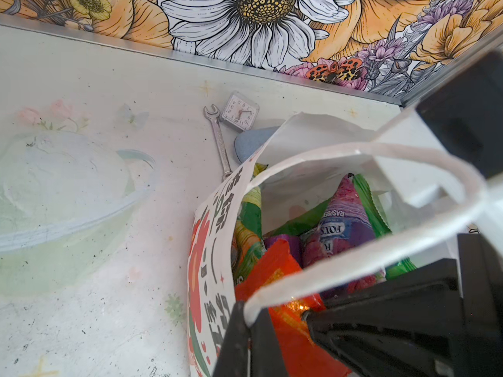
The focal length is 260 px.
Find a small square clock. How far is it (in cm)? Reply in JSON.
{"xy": [240, 112], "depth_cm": 47.5}
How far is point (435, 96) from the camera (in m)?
0.081
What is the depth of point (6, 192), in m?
0.311
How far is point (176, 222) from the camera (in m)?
0.377
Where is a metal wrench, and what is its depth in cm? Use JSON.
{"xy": [211, 115], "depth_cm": 46.9}
